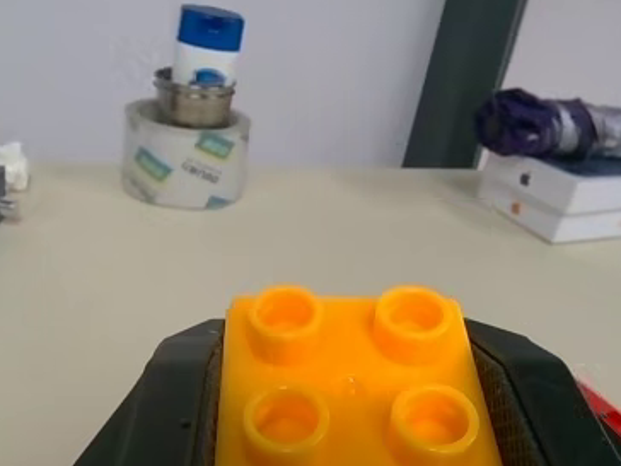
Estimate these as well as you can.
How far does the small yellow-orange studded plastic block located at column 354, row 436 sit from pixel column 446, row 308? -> 22 mm.
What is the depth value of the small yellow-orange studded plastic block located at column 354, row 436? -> 73 mm.
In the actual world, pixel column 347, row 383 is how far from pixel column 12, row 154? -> 443 mm.
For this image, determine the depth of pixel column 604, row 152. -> 600 mm.
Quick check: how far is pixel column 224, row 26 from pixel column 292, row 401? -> 434 mm.
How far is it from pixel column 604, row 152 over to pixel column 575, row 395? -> 578 mm.
